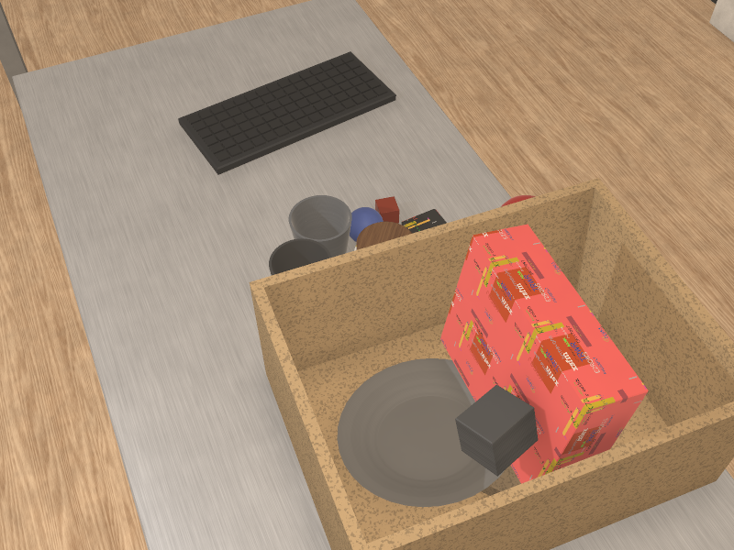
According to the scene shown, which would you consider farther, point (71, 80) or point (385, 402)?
point (71, 80)

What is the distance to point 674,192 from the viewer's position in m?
2.235

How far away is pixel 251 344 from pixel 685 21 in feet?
7.654

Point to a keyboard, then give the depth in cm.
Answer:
[284, 112], 121.0 cm

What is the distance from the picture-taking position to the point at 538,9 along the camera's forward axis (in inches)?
109.71

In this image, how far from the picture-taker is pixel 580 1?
2.817 meters

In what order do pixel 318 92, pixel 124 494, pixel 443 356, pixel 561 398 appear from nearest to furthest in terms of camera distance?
pixel 561 398, pixel 443 356, pixel 318 92, pixel 124 494

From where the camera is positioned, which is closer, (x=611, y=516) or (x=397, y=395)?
(x=611, y=516)

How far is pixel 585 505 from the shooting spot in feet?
2.456

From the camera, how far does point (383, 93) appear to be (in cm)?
124.0

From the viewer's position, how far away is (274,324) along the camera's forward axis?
780 millimetres

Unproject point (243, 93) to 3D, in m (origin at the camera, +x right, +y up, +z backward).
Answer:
(-0.187, 0.275, -1.242)

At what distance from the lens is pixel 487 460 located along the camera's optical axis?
722 millimetres

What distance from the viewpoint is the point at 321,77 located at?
126.2 centimetres

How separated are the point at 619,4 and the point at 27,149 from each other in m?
1.978

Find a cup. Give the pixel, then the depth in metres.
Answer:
(322, 222), 1.028 metres

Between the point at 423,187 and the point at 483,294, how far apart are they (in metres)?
0.373

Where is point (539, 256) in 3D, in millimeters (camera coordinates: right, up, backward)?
(164, 18, -779)

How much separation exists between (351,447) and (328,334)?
5.16 inches
